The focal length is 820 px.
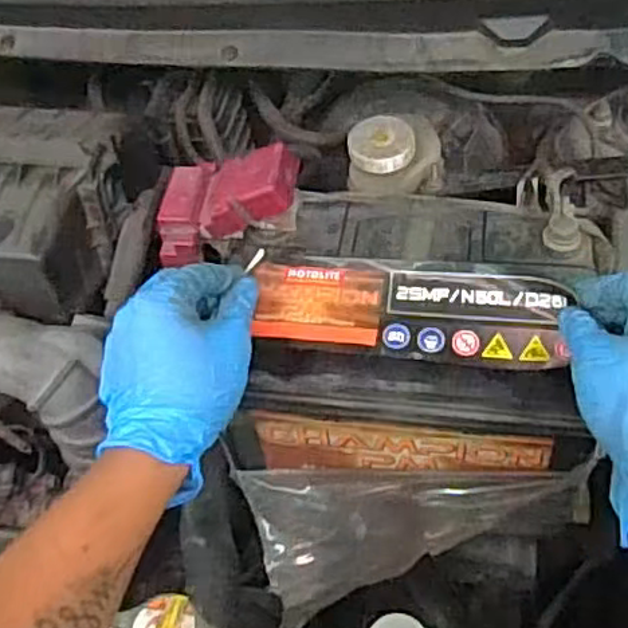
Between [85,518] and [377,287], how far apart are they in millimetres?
224

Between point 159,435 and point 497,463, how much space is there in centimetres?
24.1

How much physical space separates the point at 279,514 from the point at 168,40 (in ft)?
1.264

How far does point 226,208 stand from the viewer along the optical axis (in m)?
0.557

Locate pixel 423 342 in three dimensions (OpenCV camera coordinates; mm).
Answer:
(68, 18, 508)

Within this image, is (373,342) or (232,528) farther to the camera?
(232,528)

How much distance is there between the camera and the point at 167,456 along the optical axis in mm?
427

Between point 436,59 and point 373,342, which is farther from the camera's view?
point 436,59

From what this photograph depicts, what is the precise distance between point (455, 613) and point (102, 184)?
1.506 ft

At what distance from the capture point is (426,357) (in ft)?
1.654

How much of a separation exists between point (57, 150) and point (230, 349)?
240 mm

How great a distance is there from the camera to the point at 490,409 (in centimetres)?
51.6

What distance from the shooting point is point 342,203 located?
1.969ft

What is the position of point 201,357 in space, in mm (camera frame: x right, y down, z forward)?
(-62, 24, 463)

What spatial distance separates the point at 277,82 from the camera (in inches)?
32.57

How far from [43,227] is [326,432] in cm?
24.4

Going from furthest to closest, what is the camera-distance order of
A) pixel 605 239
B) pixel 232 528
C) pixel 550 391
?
pixel 232 528, pixel 605 239, pixel 550 391

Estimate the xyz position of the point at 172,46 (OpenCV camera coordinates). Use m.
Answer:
(-0.117, -0.220, 0.660)

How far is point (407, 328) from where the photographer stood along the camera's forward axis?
0.514 m

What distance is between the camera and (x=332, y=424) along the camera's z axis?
0.568 meters

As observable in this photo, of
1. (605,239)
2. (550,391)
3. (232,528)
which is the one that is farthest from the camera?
(232,528)

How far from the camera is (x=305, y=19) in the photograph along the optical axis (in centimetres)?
63.4

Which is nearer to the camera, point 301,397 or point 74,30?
point 301,397
